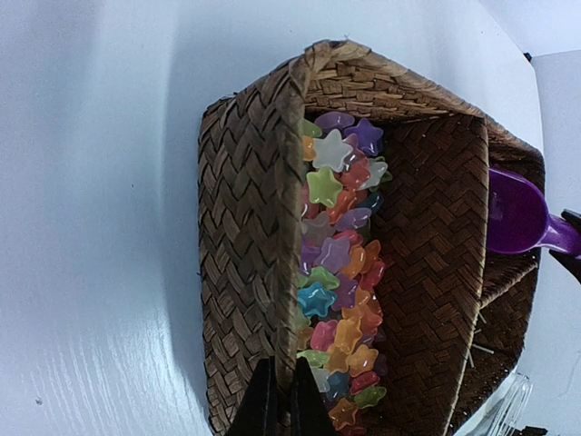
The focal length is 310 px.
Laterally, the woven basket @ [440, 140] lies away from the gripper tips by 3.2 in to the right.
As shown by the wrist cam, the gripper reaches the woven basket @ [440, 140] in aim by moving up.
For the fingertips to be even with the woven basket @ [440, 140], the arm must advance 3.1 in.
